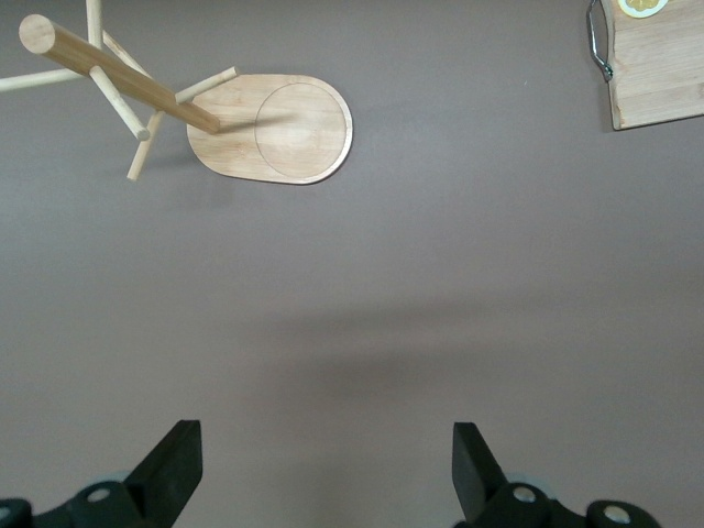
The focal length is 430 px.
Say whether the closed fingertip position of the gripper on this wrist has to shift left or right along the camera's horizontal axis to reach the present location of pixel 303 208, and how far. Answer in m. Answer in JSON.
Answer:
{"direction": "left", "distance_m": 0.059}

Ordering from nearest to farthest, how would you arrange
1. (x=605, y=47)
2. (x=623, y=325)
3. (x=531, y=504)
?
1. (x=531, y=504)
2. (x=605, y=47)
3. (x=623, y=325)

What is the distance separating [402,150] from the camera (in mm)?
549

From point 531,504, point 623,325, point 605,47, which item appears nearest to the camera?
point 531,504

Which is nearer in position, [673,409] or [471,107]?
[471,107]

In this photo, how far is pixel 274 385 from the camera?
60.4 centimetres

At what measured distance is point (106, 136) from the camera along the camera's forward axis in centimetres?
57.2

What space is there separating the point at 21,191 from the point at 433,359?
61.8cm

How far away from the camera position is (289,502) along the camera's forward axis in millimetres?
627

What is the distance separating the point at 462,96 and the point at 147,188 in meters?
0.434

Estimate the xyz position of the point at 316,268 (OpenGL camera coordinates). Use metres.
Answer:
(-0.053, 0.000, -0.578)

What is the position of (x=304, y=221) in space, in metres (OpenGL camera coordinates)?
(-0.068, 0.063, -0.570)

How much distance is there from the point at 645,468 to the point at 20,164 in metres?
0.960

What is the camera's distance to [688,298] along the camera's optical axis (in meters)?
0.549

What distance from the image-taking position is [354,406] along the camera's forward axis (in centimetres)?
60.0

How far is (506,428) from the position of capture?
1.934ft

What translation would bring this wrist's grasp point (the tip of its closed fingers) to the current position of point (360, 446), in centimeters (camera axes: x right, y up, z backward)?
(1.7, -19.1, -44.3)

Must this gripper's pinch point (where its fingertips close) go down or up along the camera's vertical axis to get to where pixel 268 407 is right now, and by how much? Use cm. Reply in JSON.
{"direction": "down", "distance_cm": 13.6}

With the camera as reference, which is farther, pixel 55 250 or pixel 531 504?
pixel 55 250

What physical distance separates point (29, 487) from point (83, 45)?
0.683 metres

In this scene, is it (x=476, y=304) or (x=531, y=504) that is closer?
(x=531, y=504)

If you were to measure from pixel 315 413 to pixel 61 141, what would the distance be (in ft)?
1.684

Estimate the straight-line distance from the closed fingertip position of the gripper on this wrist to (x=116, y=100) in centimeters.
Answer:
28.2

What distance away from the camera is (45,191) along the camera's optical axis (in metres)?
0.587

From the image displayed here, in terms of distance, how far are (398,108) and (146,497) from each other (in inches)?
20.33

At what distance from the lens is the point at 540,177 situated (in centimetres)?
54.1

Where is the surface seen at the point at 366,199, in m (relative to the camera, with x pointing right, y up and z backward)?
(0.015, 0.091, -0.561)
